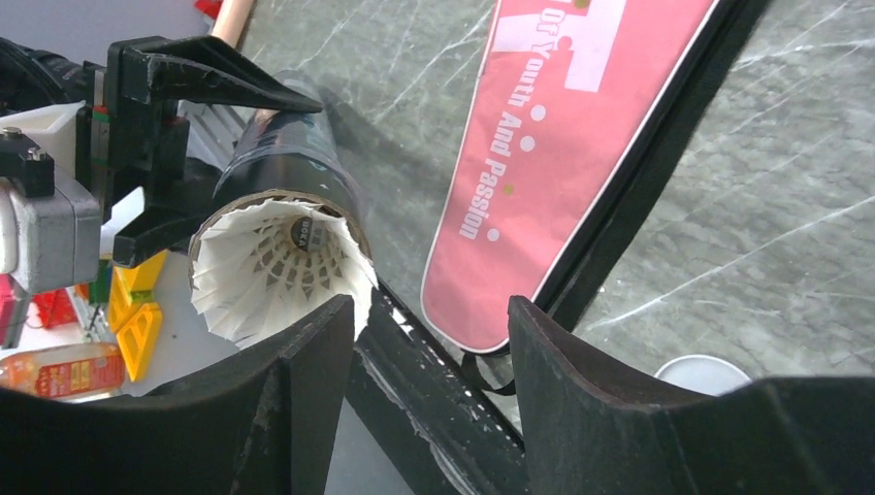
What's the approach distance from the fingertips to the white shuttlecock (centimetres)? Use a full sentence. Along where the gripper points, the separation between its tips and the white shuttlecock is 3.3 cm.
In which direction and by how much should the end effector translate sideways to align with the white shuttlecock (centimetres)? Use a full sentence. Compared with the fingertips, the white shuttlecock sits off to the side by 6.3 cm to the left.
